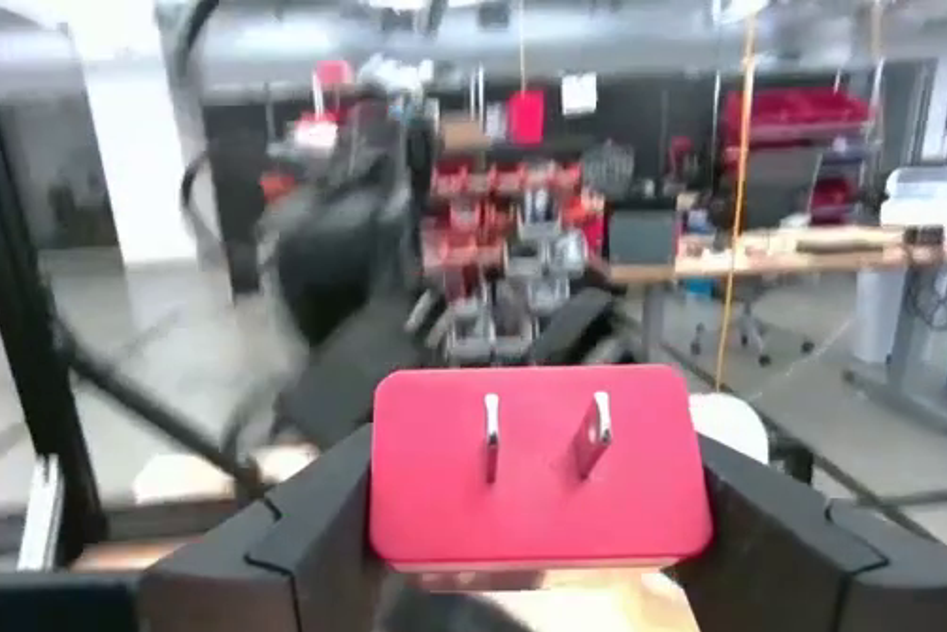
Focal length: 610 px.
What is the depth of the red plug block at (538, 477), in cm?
7.9
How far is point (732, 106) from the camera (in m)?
3.790
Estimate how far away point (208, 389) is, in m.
2.812
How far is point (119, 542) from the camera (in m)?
0.623
